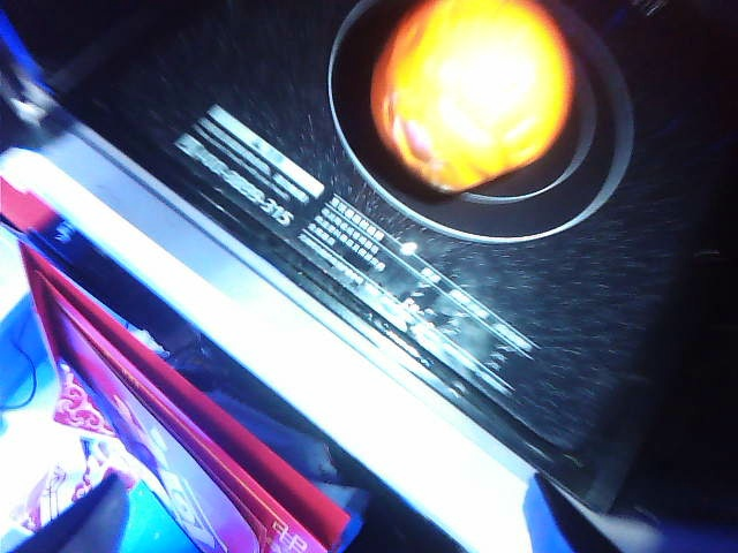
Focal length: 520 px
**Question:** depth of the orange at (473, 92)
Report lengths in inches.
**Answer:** Its depth is about 7.3in.

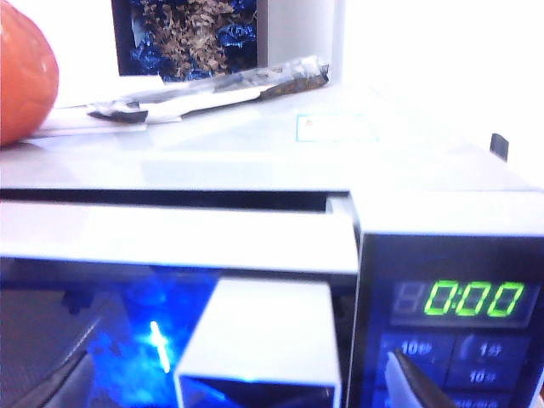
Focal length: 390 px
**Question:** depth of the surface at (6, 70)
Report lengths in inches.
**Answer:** Its depth is about 6.7in.

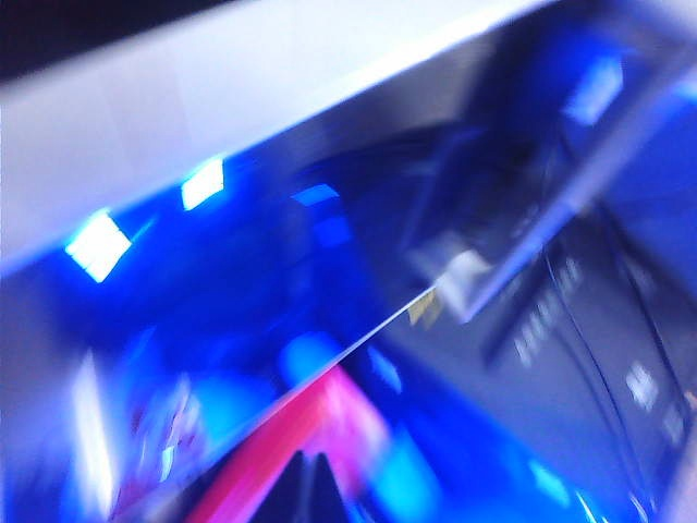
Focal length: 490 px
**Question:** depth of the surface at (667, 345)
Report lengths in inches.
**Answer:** Its depth is about 25.8in.

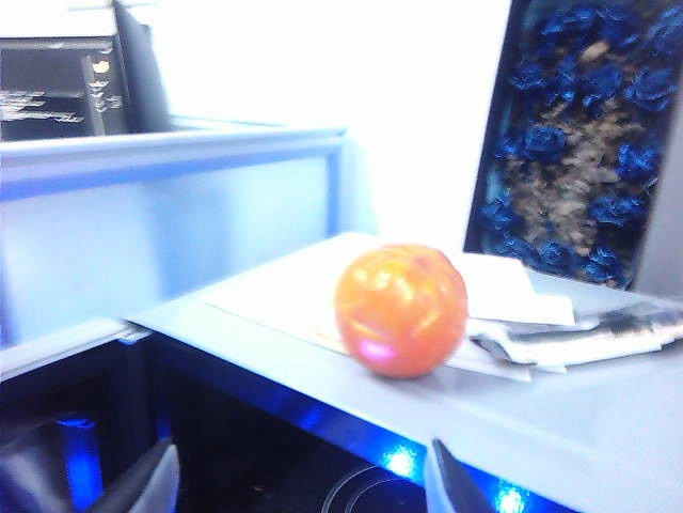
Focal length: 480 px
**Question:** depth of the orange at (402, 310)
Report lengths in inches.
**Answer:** Its depth is about 9.7in.

